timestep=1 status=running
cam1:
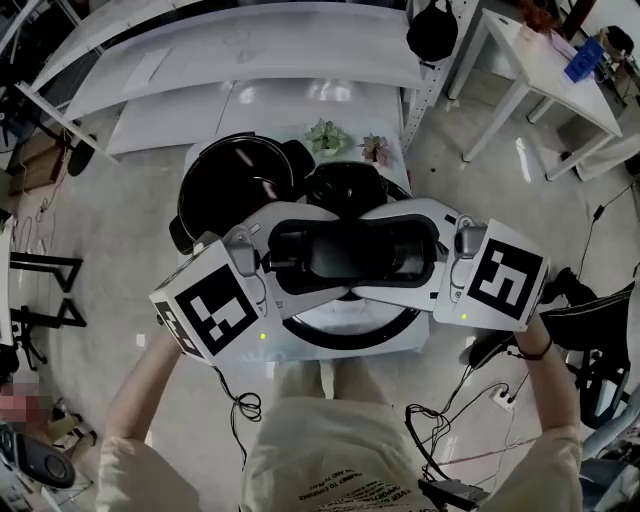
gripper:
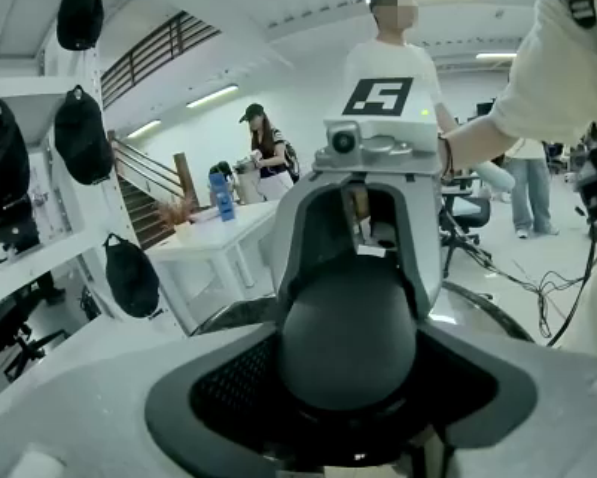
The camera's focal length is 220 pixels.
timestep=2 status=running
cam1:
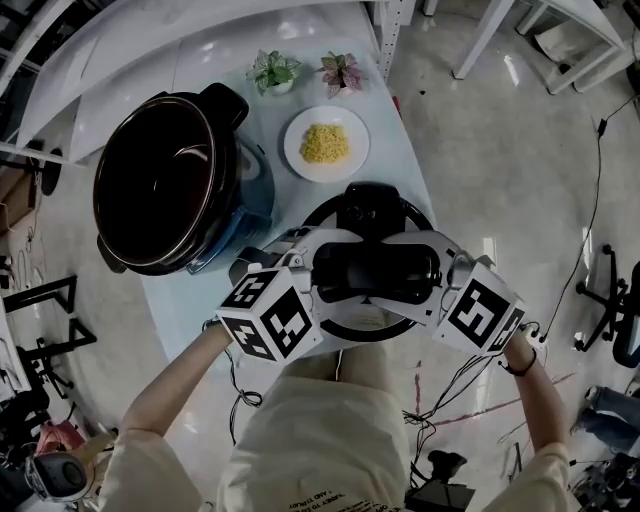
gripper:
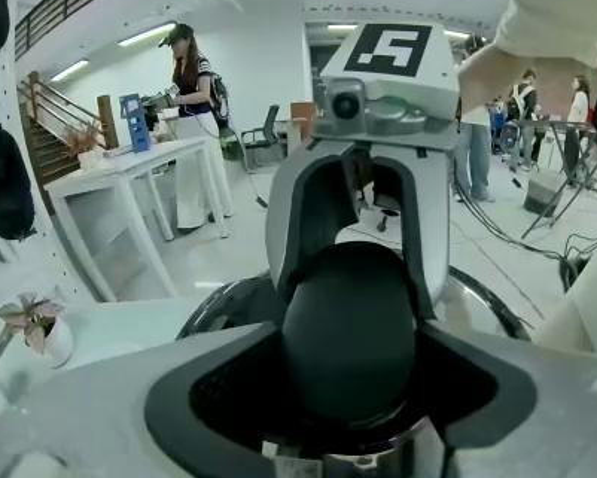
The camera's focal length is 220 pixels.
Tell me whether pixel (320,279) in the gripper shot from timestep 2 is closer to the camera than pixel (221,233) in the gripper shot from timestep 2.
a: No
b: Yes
b
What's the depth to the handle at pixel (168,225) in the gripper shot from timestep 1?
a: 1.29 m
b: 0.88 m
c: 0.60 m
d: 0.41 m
a
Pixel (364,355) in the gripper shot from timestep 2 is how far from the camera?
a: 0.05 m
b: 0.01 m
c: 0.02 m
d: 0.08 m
d
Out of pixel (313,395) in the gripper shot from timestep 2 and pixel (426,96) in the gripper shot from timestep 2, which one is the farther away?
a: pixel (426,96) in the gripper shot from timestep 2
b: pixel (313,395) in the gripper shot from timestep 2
a
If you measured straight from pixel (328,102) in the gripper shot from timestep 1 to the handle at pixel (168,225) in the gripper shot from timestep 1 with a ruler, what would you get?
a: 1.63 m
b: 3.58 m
b
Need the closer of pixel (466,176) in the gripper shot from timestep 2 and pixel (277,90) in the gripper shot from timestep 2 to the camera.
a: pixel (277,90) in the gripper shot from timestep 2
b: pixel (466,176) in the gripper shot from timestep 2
b
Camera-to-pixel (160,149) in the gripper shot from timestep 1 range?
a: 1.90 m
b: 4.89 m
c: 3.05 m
b
